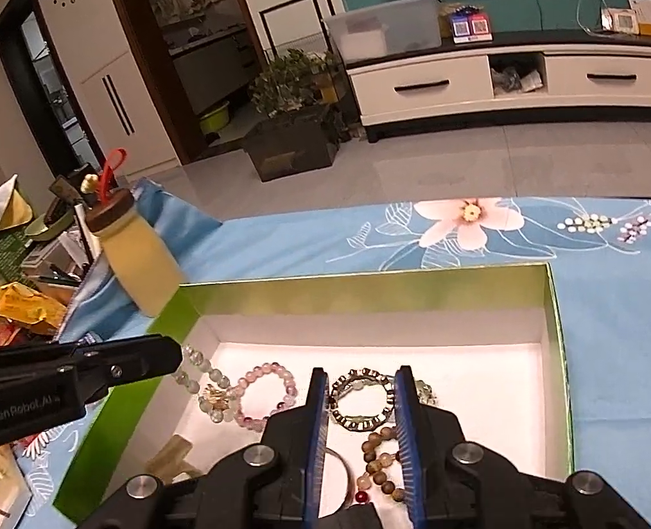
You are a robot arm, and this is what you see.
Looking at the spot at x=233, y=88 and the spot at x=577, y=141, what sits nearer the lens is the spot at x=577, y=141.
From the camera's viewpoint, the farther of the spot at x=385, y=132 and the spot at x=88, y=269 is the spot at x=385, y=132.
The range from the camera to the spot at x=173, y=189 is 2.31 metres.
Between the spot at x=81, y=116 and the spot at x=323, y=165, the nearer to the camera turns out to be the spot at x=323, y=165.
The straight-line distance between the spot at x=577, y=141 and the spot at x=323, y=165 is 1.10 metres.
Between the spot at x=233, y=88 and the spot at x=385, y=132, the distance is 2.07 metres.
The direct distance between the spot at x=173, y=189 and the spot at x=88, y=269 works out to 2.03 metres.
